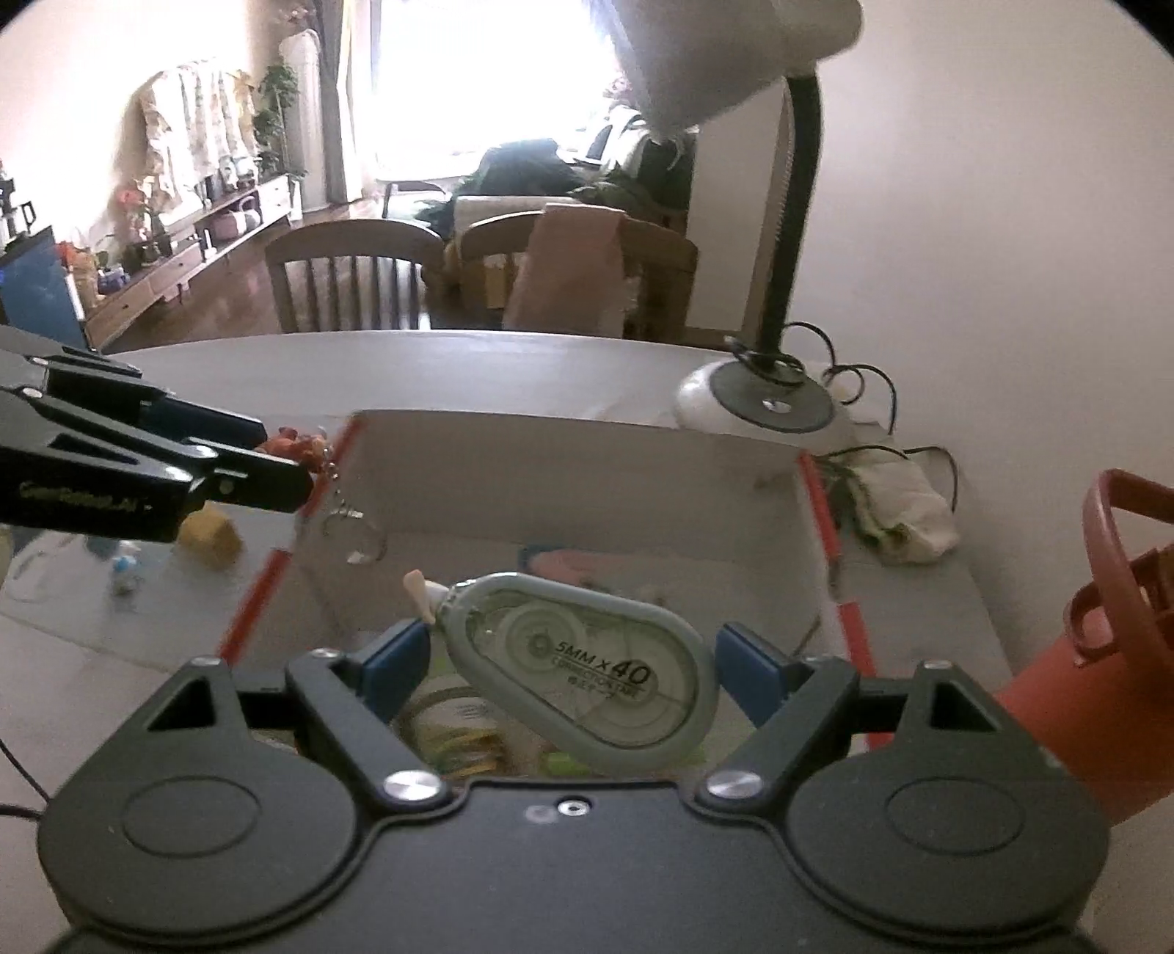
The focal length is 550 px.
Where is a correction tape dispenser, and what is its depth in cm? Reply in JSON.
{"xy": [613, 677], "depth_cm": 11.9}
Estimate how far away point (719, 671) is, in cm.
11.7
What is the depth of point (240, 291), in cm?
268.9
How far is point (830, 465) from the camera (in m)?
0.401
